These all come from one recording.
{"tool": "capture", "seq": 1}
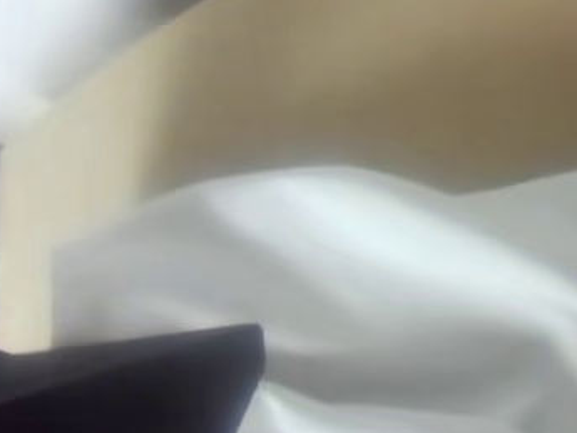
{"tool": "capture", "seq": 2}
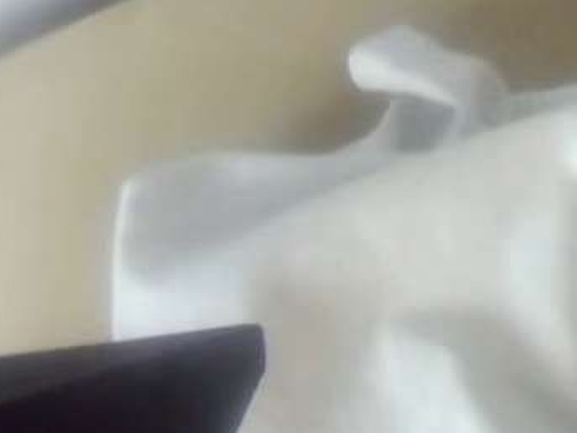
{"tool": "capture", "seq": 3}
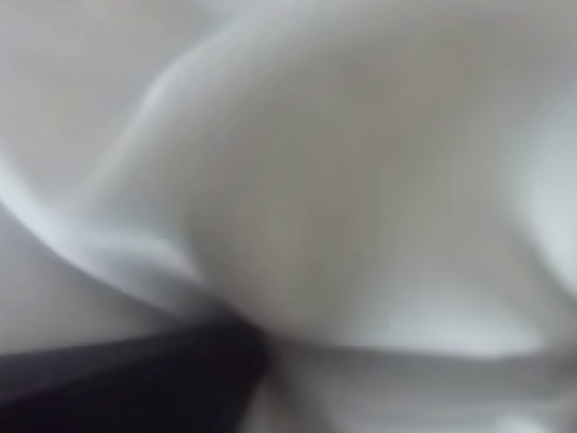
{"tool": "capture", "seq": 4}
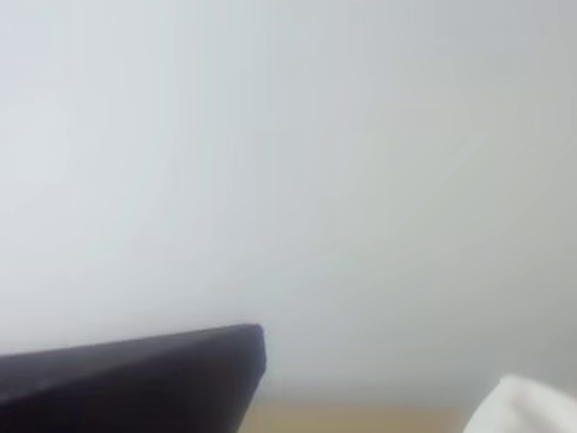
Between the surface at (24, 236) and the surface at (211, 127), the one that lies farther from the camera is the surface at (24, 236).
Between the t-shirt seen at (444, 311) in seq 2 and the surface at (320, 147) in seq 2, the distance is 5.7in.
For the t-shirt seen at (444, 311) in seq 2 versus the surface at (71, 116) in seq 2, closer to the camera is the t-shirt seen at (444, 311) in seq 2.
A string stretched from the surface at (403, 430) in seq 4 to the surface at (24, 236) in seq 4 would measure 33.9in.
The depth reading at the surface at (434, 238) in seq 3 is 4.4in.
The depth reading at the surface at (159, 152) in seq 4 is 35.5in.
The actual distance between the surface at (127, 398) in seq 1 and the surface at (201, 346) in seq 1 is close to 0.8in.
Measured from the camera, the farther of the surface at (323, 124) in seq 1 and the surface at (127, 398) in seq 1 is the surface at (323, 124) in seq 1.
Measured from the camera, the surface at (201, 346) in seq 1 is 3.5in away.
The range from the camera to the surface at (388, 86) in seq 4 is 29.1in.
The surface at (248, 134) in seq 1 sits 10.5in from the camera.
